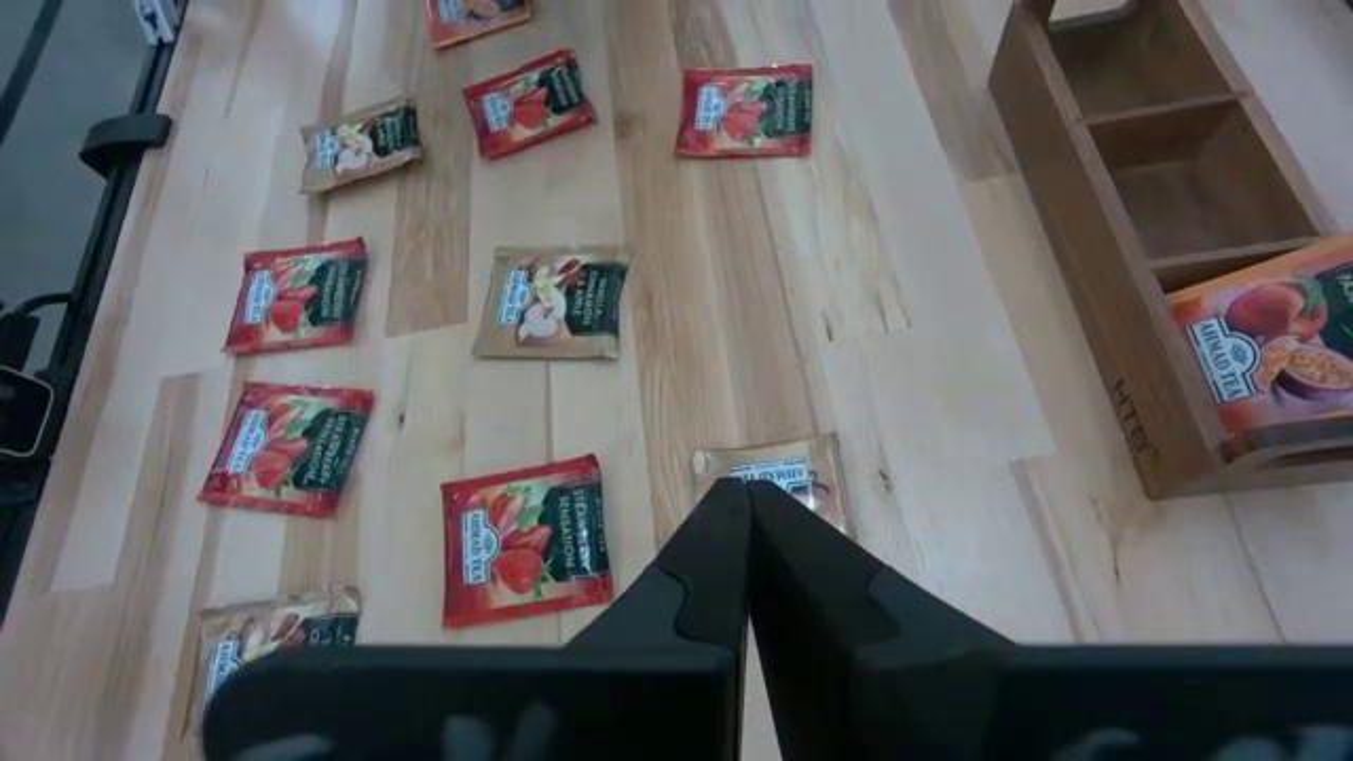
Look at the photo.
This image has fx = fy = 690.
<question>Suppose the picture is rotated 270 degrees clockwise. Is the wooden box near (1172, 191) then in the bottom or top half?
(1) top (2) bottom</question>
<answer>(1)</answer>
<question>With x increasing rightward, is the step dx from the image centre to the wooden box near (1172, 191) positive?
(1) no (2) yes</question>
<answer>(2)</answer>
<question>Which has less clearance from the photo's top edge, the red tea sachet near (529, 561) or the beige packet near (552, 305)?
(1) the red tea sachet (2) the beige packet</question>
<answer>(2)</answer>
